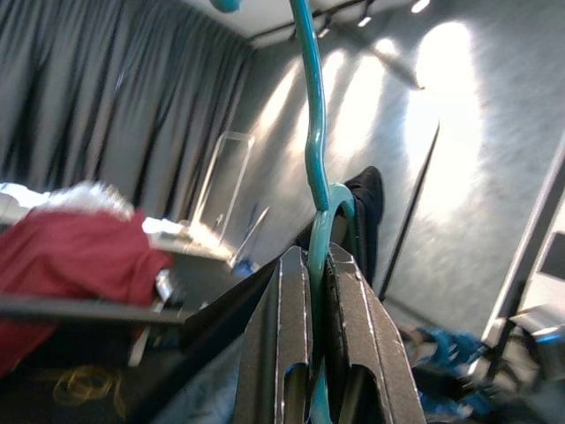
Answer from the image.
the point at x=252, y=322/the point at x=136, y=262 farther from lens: The point at x=136, y=262.
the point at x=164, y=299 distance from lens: 117.8 cm.
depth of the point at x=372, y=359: 6.6 cm.
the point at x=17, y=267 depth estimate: 108.2 cm.
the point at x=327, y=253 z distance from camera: 9.1 cm.
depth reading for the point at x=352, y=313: 7.4 cm.
